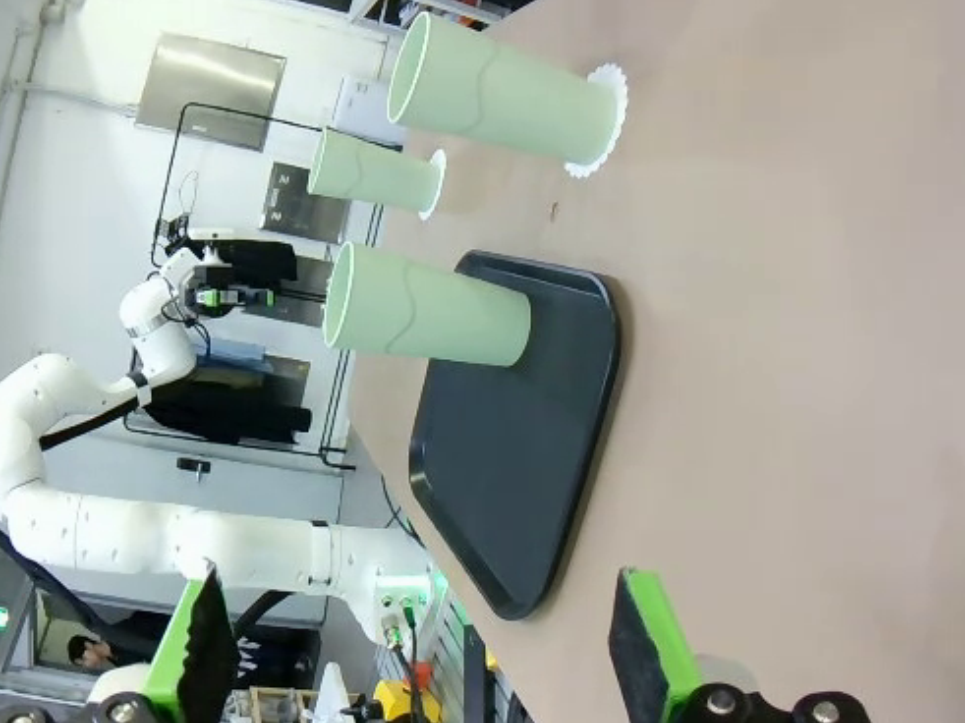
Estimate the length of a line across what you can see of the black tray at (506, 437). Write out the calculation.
Real size ≈ 26.5 cm
Edges: (468, 573), (550, 265)
Apparent size = √((550 - 468)² + (573 - 265)²) = 319 px
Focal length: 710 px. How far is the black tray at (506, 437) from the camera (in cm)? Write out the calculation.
Depth = focal length · real size / apparent size = 710 · 26.5 / 319 = 59.0 cm
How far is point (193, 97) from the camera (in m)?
3.857
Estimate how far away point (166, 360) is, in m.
1.189
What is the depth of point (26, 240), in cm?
375.0
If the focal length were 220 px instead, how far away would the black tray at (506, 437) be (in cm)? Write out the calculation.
Depth = focal length · real size / apparent size = 220 · 26.5 / 319 = 18.3 cm
